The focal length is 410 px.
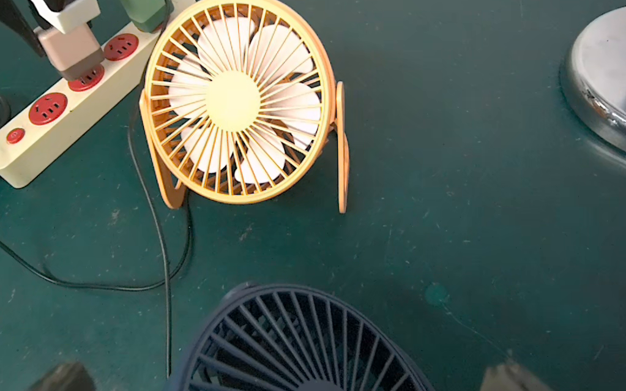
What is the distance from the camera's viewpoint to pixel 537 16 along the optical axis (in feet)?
1.383

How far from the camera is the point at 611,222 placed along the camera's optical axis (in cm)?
30.9

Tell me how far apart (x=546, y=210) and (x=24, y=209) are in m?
0.426

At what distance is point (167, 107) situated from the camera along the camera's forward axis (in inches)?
11.41

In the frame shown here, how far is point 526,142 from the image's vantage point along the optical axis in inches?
13.69

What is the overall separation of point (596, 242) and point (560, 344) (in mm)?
75

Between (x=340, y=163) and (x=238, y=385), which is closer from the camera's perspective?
(x=238, y=385)

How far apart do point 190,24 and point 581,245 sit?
30.5 centimetres

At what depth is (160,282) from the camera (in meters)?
0.308

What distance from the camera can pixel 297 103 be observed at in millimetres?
275

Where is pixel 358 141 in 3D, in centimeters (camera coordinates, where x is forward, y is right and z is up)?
(36.0, 3.8, 4.5)

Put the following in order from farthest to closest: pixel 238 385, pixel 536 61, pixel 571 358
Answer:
pixel 536 61, pixel 571 358, pixel 238 385

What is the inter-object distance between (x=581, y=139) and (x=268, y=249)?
25.9cm

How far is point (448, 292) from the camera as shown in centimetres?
29.2

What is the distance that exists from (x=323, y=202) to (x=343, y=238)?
3.3 cm

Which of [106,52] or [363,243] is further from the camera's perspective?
[106,52]

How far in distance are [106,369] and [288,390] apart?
168 mm

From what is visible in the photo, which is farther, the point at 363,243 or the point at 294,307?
the point at 363,243

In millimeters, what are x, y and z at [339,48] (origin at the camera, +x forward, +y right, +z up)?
(423, 26, 144)

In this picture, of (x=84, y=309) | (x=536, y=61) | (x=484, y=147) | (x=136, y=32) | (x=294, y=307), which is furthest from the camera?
(x=136, y=32)

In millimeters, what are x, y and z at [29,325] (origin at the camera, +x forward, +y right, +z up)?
(297, -211, -90)

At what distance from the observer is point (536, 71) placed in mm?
385

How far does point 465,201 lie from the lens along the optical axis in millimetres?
325
